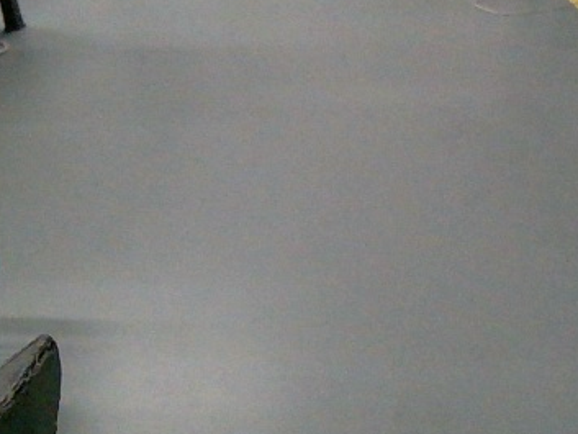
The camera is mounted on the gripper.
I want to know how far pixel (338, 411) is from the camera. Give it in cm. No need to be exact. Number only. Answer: 76
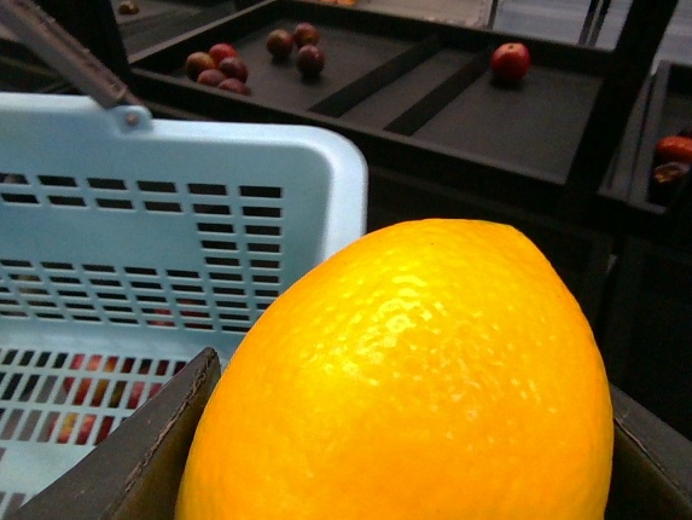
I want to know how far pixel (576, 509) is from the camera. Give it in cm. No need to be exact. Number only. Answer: 6
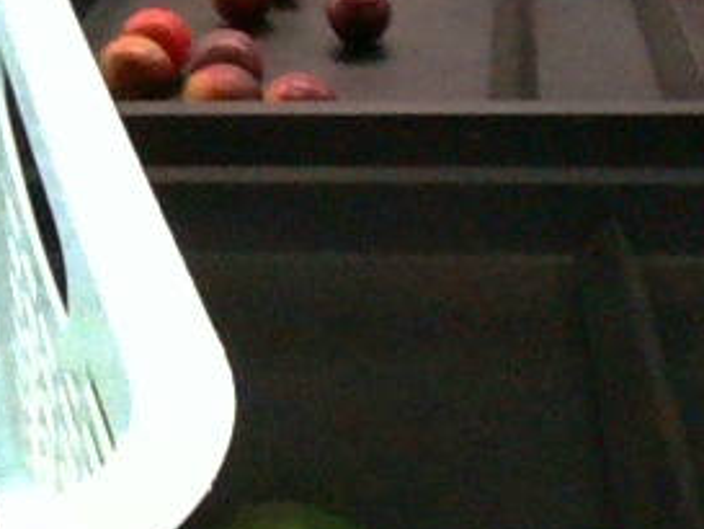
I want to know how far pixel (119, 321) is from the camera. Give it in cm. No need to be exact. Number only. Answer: 19
